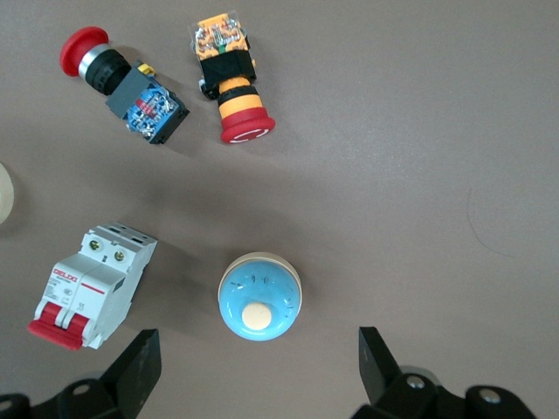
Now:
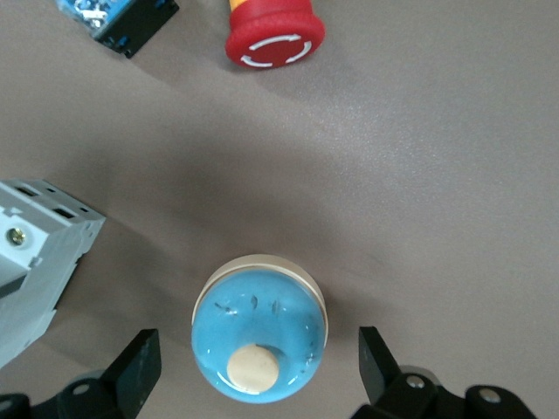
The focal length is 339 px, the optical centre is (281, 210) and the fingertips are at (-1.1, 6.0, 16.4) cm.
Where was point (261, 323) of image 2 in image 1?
[258, 290]
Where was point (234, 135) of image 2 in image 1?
[231, 181]
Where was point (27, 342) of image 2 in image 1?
[118, 323]
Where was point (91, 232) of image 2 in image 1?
[150, 251]
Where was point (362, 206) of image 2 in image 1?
[314, 215]
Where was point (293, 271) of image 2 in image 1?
[275, 259]
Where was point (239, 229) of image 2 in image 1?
[241, 238]
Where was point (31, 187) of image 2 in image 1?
[115, 227]
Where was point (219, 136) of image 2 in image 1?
[222, 182]
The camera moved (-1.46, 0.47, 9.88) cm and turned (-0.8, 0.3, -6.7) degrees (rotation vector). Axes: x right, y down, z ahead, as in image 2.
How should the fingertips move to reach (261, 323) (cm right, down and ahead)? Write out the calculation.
In image 1: (258, 290)
Lens distortion: small
Without the rotation = (258, 290) rotated by (0.8, -0.3, 6.7) degrees = (247, 282)
Parallax in y = 282 - 323 = -41 px
Pixels from centre = 282 - 210 = 72 px
Depth = (focal length * move down - pixels from centre * move ahead) / parallax = (339 * 0.47 - 72 * 9.88) / (-41) = (159.33 - 711.36) / (-41) = -552.03 / (-41) = 13.5 cm
Right of the camera = (x - centre x) * depth / focal length = (261 - 281) * 13.5 / 339 = -0.8 cm
Down from the camera = (y - centre y) * depth / focal length = (323 - 210) * 13.5 / 339 = 4.5 cm
From the fingertips = (right, down, depth) - fingertips = (-0.8, 4.5, 13.5) - (-1.1, 6.0, 16.4) = (0.3, -1.5, -2.9) cm
Between the fingers? maybe
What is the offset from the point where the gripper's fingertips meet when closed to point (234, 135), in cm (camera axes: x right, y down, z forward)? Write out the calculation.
In image 1: (231, 181)
Lens distortion: small
Without the rotation = (231, 181) rotated by (0.8, -0.3, 6.7) degrees = (233, 170)
Parallax in y = 170 - 135 = 35 px
Pixels from centre = 170 - 210 = -40 px
Depth = (focal length * move down - pixels from centre * move ahead) / parallax = (339 * 0.47 - (-40) * 9.88) / 35 = (159.33 - (-395.2)) / 35 = 554.53 / 35 = 15.8 cm
Right of the camera = (x - centre x) * depth / focal length = (234 - 281) * 15.8 / 339 = -2.2 cm
Down from the camera = (y - centre y) * depth / focal length = (135 - 210) * 15.8 / 339 = -3.5 cm
From the fingertips = (right, down, depth) - fingertips = (-2.2, -3.5, 15.8) - (-1.1, 6.0, 16.4) = (-1.1, -9.5, -0.6) cm
Between the fingers? no
